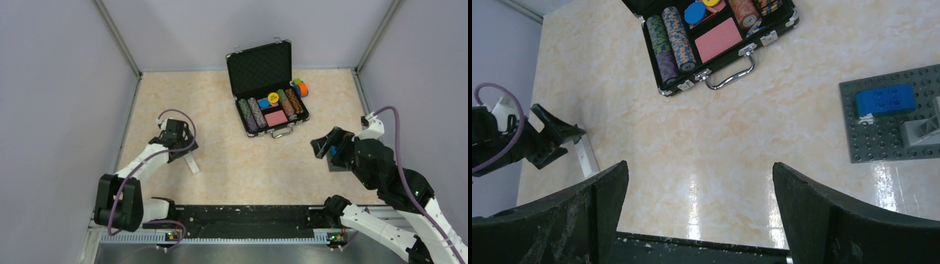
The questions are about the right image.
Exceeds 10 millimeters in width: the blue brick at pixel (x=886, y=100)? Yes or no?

yes

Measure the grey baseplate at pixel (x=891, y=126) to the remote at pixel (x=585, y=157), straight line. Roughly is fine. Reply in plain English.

That's roughly 631 millimeters.

